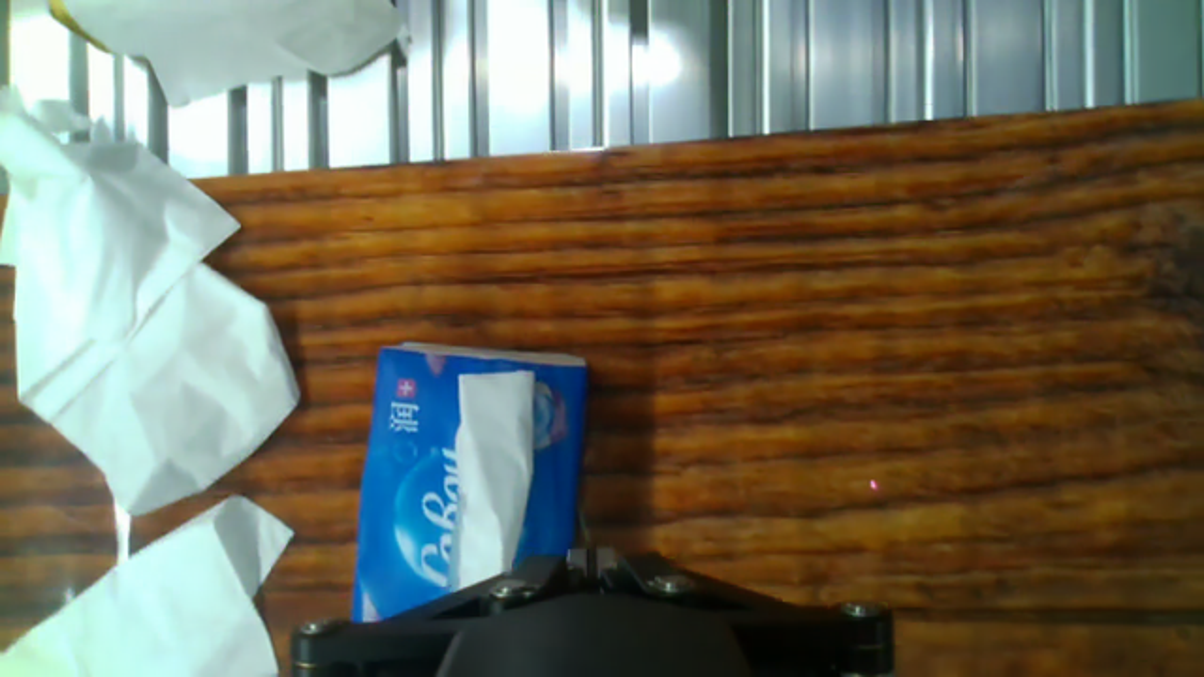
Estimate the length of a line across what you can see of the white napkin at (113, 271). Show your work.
Actual span ≈ 17.0 cm
Edge pixels: (67, 144), (195, 492)
Apparent span = √((195 − 67)² + (492 − 144)²) = 371 px
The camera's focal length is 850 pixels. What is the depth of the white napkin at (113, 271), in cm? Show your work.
Depth = focal length × actual span ÷ apparent span = 850 × 17.0 ÷ 371 = 38.9 cm
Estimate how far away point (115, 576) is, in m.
0.417
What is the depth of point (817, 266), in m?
0.417
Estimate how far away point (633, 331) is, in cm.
41.8
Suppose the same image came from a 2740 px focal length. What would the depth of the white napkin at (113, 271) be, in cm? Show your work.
Depth = focal length × actual span ÷ apparent span = 2740 × 17.0 ÷ 371 = 125.6 cm
